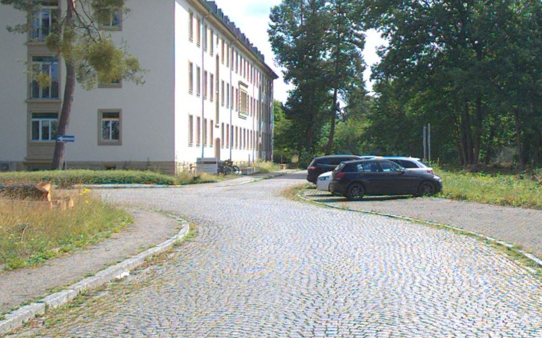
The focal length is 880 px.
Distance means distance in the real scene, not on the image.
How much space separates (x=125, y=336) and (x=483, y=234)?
11.7m

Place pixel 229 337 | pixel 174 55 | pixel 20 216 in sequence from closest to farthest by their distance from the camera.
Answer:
1. pixel 229 337
2. pixel 20 216
3. pixel 174 55

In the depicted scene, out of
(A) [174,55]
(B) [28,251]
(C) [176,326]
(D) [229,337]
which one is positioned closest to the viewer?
(D) [229,337]

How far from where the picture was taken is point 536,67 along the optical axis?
7039 cm

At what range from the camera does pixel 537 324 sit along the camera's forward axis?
26.6 ft

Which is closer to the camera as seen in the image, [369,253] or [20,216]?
[369,253]

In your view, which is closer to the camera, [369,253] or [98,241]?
[369,253]

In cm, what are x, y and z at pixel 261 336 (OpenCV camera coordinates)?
(-8, 136, 758)

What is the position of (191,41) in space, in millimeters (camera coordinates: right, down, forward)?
(-5563, -8571, 62456)

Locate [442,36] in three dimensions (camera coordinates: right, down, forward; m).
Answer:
(14.47, -10.78, 73.24)

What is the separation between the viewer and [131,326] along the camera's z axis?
326 inches

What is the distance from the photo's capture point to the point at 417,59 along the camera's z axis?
7596cm

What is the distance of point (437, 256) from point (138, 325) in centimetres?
668

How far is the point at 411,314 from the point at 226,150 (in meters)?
71.3

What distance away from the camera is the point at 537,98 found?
224ft

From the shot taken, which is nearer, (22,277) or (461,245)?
(22,277)

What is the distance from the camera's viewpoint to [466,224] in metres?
21.5

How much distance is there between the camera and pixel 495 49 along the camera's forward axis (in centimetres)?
6628

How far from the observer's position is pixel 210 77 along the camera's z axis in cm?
7060

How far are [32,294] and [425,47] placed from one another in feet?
221

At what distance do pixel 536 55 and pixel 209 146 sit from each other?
26742mm

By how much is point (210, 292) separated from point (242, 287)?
0.51 metres

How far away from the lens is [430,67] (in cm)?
7495
